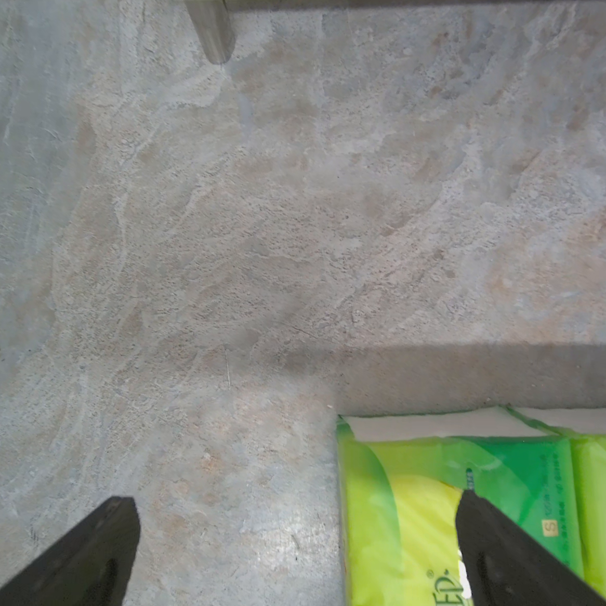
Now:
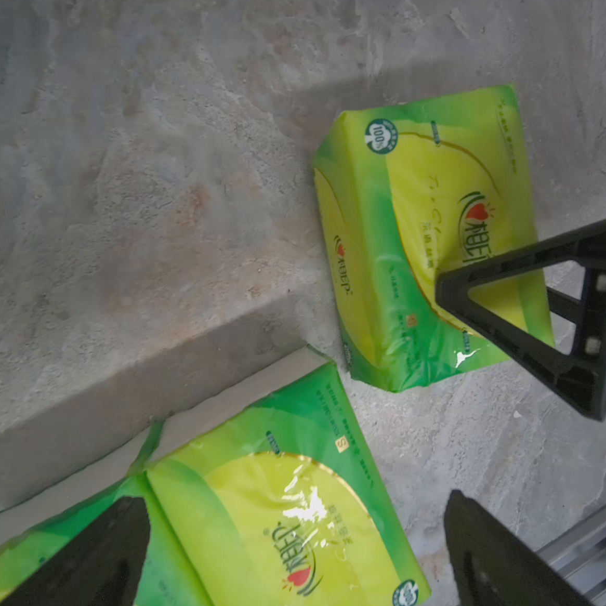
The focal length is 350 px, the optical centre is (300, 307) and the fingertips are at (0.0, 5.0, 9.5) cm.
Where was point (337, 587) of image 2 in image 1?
out of view
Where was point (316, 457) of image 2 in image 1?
out of view
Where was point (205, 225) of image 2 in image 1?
out of view
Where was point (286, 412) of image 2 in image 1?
out of view
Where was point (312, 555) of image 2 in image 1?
out of view
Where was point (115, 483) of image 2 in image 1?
[543, 436]
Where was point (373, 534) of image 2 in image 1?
out of view
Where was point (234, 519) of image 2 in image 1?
out of view
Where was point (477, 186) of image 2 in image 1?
out of view
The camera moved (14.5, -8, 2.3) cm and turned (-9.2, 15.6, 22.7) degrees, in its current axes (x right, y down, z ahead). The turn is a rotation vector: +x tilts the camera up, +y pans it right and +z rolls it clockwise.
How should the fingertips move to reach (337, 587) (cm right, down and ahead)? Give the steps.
In image 1: out of view, so can't triangulate
Depth ≈ 16.3 cm
Right of the camera ≈ 1.7 cm
Down from the camera ≈ 12.2 cm
From the fingertips = (right, down, depth) - fingertips = (1.7, 12.2, 16.3) - (0.0, 5.0, 9.5) = (1.7, 7.2, 6.8) cm
Would the fingertips close on that exact spot? no
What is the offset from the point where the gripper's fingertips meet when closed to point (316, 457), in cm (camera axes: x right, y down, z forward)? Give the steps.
In image 1: out of view, so can't triangulate
Depth ≈ 16.1 cm
Right of the camera ≈ 0.7 cm
Down from the camera ≈ 6.4 cm
From the fingertips = (right, down, depth) - fingertips = (0.7, 6.4, 16.1) - (0.0, 5.0, 9.5) = (0.7, 1.4, 6.6) cm
Would the fingertips close on that exact spot? no
